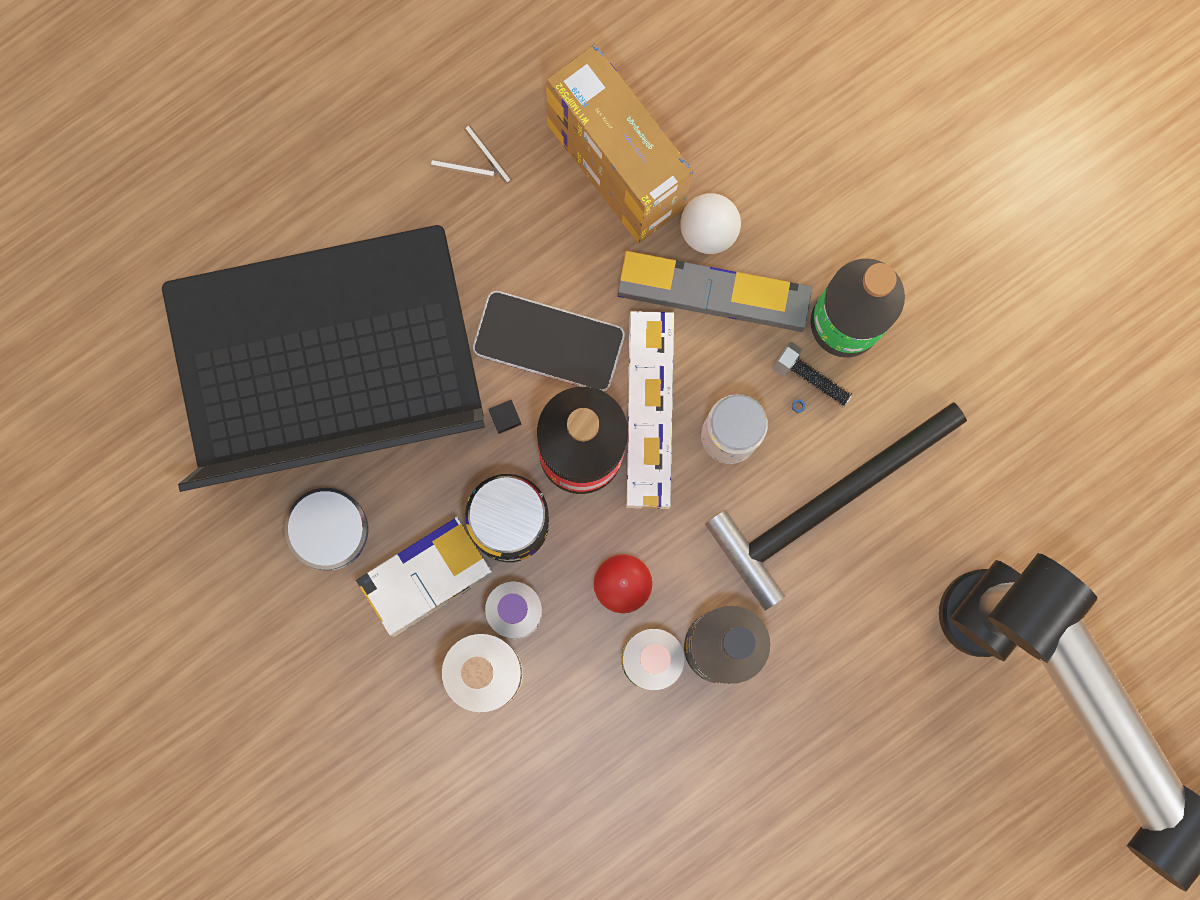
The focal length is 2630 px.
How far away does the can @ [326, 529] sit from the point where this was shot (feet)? 8.9 feet
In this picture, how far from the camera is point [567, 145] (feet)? 9.1 feet
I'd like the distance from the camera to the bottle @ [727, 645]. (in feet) 8.0 feet
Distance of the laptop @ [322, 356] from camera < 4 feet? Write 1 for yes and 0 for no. 0
